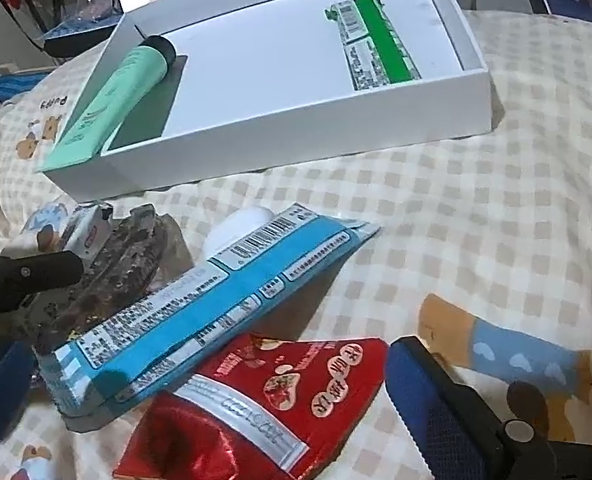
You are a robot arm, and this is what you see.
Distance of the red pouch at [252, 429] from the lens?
114 mm

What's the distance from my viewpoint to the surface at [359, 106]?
186 mm

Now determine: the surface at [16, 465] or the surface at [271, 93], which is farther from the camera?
the surface at [271, 93]

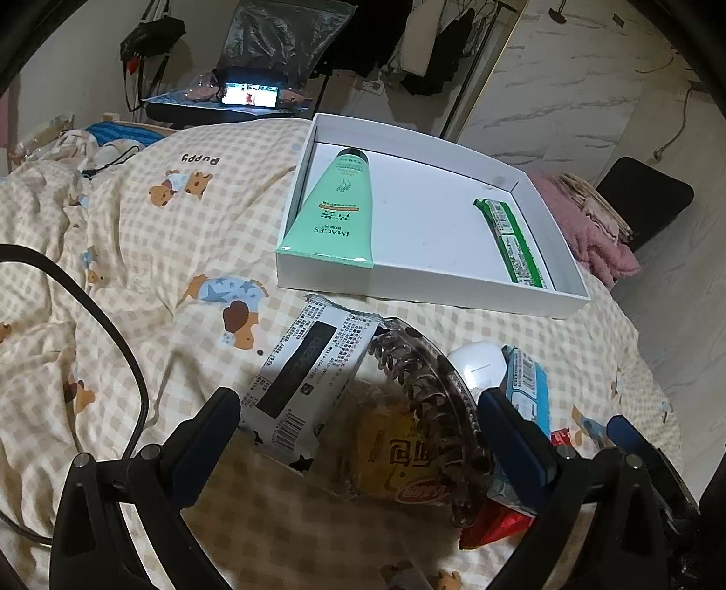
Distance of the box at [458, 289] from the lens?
186 mm

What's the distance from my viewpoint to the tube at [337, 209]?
178 mm

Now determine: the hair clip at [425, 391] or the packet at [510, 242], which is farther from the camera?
the packet

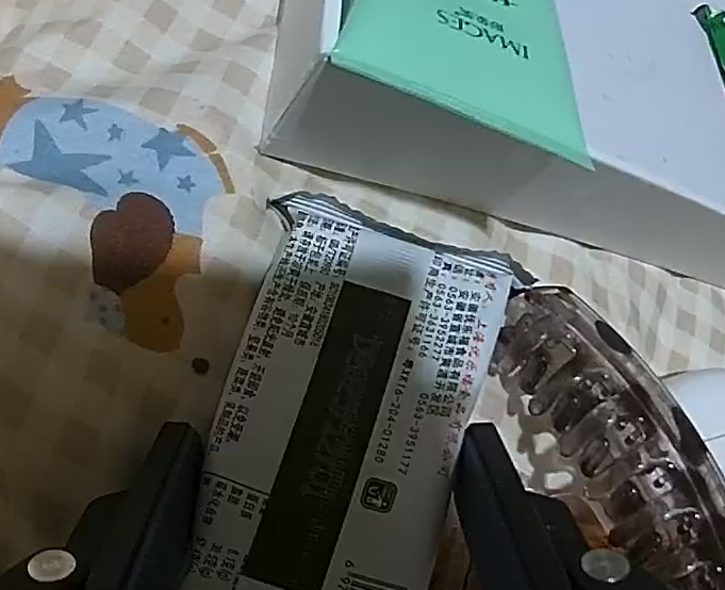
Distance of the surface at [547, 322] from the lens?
145 mm

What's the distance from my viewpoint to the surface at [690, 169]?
207 mm

